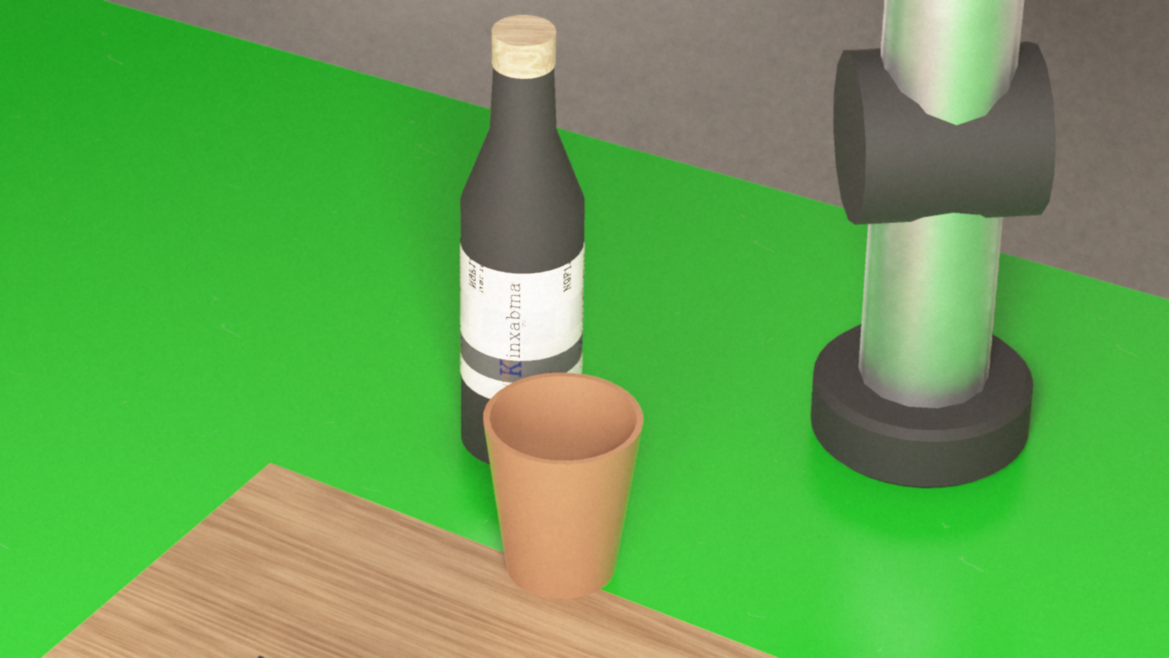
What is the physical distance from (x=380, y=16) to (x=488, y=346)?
196.1 centimetres

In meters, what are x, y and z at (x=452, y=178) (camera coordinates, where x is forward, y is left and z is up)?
(2.116, 0.073, 0.083)

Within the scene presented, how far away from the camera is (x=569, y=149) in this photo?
2143 mm

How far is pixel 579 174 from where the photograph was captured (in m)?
2.121

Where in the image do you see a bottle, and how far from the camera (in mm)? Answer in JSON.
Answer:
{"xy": [519, 233], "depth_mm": 1812}

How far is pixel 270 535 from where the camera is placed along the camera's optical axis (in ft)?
6.033

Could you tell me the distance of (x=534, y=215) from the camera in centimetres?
181.0

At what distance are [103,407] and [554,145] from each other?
0.286 m

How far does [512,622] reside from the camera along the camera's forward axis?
1.786 meters

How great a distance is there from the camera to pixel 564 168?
5.961 ft

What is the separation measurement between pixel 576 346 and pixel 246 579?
0.654 feet

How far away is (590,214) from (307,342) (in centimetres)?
19.5

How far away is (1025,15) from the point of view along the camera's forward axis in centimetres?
380.4

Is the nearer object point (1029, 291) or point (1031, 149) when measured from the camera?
point (1031, 149)

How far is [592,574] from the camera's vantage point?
5.895 ft

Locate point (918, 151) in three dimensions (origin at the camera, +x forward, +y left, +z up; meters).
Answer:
(1.785, -0.156, 0.083)

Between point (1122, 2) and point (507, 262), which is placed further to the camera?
point (1122, 2)
